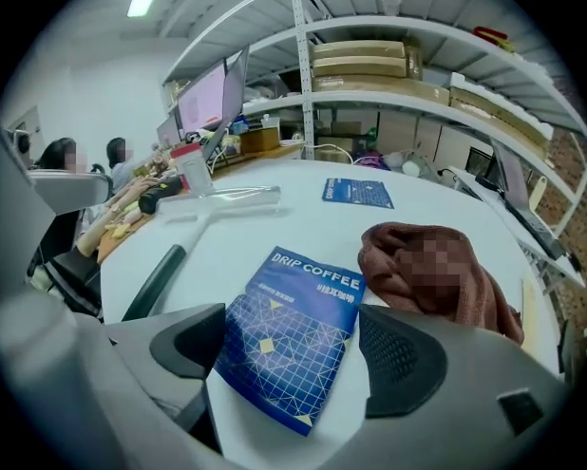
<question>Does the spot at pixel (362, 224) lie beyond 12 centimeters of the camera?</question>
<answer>Yes.</answer>
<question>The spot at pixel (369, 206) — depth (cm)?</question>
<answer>The camera is 25.4 centimeters from the spot at pixel (369, 206).</answer>
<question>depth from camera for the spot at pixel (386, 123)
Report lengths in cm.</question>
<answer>Looks like 146.5 centimeters.</answer>
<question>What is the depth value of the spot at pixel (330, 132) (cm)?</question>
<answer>About 95.1 centimeters from the camera.</answer>
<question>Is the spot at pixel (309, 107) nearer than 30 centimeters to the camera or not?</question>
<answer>No.</answer>
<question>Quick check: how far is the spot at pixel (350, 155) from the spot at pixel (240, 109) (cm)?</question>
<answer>The distance is about 72.8 centimeters.</answer>
